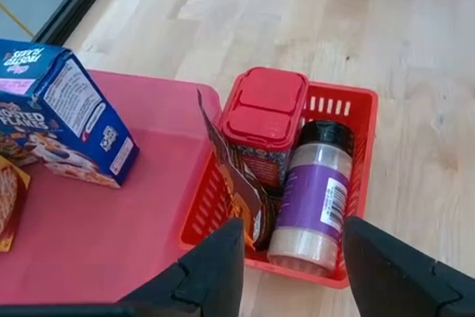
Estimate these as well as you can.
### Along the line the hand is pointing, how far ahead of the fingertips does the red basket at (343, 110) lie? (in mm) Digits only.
186

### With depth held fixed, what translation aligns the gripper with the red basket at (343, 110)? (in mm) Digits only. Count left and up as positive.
[-59, 2]

